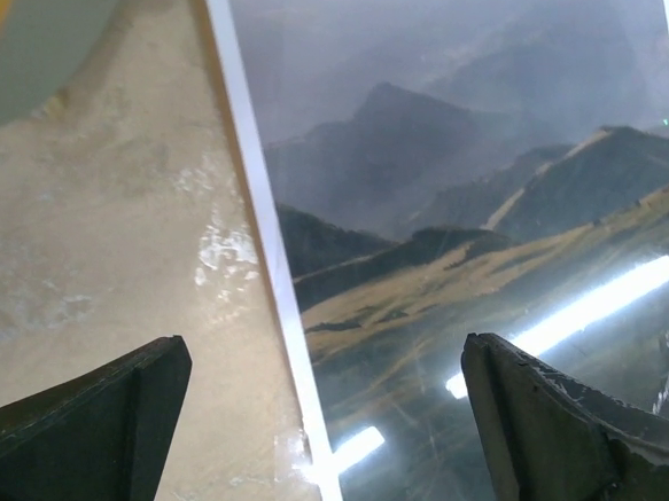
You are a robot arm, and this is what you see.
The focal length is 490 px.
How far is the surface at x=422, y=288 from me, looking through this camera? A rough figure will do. That's 32 centimeters.
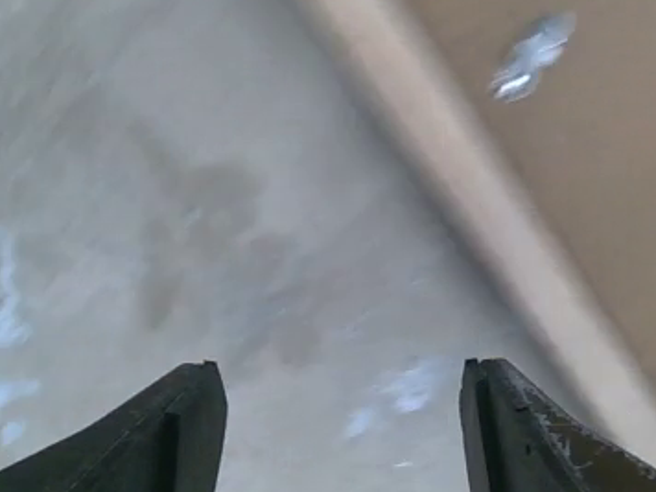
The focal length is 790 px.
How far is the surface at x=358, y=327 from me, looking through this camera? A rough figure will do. That's 21 centimeters.
